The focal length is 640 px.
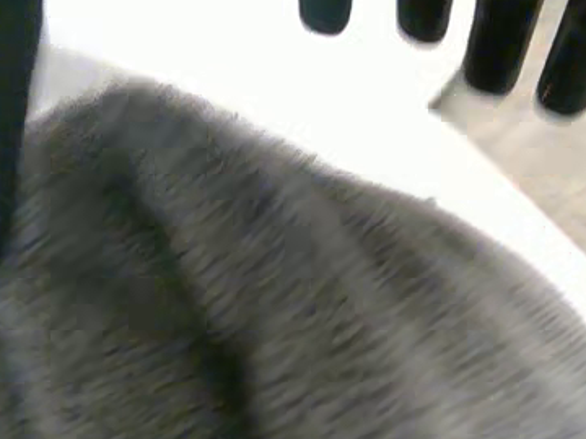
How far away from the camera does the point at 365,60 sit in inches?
31.19

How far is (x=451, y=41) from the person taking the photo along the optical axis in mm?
835

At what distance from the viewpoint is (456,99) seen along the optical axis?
2.875 ft

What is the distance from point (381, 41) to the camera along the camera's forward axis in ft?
2.580

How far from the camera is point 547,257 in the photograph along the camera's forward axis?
60.5cm

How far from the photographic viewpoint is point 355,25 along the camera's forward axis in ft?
2.479

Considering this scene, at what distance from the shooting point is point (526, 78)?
0.798 m

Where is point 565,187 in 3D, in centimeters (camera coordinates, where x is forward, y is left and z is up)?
(73.0, -31.3, 3.6)

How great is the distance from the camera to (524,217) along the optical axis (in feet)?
2.212

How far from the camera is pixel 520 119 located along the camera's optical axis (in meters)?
0.795
